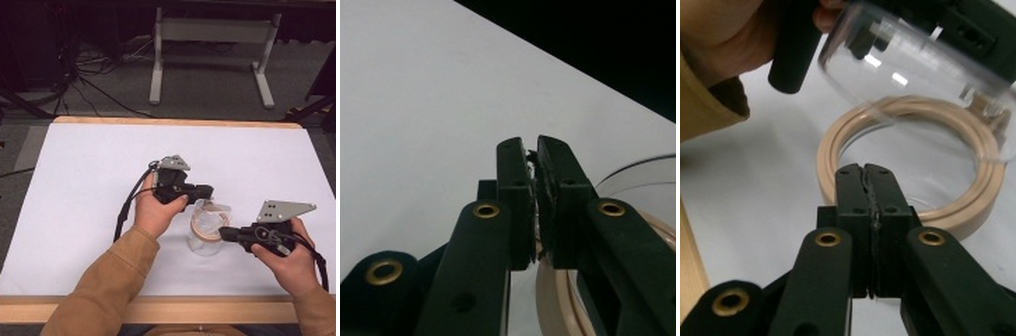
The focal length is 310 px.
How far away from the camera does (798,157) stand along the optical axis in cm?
26.6

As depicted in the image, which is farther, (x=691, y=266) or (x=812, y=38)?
(x=691, y=266)

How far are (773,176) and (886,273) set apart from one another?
0.635ft

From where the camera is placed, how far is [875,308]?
0.18m

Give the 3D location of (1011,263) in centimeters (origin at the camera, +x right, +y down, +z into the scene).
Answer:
(10.0, 5.9, 19.0)

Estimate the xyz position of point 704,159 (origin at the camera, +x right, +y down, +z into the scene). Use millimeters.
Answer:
(-133, -8, 276)

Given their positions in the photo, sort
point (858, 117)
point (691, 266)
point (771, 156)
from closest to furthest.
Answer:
point (858, 117), point (691, 266), point (771, 156)

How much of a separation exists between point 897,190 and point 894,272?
0.077 ft

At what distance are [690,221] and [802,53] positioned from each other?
6.05 inches

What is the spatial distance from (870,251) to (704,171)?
0.758 ft

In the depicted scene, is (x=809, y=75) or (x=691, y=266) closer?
(x=691, y=266)

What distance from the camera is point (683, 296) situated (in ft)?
0.68

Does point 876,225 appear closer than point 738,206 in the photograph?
Yes

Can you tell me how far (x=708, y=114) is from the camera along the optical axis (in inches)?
7.96

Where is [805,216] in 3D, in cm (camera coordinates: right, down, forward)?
(-3.2, 3.6, 22.7)

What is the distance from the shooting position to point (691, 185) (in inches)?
10.12

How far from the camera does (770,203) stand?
0.24 m

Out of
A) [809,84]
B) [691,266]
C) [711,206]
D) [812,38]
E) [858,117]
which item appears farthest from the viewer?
[809,84]

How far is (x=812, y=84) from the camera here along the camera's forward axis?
13.06 inches

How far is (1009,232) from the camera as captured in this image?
0.20 meters

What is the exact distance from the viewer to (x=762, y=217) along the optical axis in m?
0.23

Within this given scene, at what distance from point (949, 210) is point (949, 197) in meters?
0.11

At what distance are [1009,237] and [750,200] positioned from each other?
18.8cm
